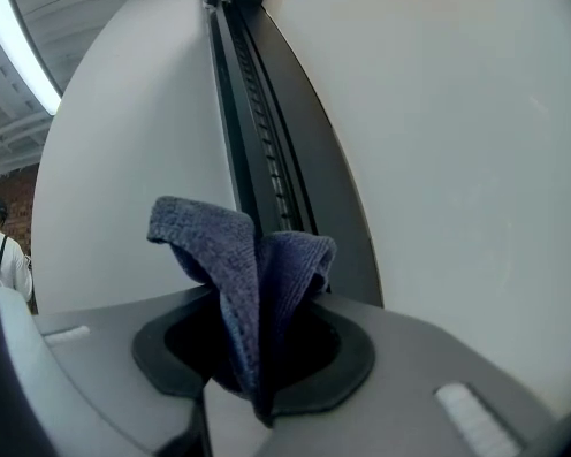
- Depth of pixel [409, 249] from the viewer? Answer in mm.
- 123 mm
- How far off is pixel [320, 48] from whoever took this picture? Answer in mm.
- 132 mm
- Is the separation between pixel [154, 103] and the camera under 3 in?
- Nope
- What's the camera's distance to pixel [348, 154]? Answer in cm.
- 15.4 cm
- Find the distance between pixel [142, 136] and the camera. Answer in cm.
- 15.6 cm
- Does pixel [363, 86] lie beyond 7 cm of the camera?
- Yep
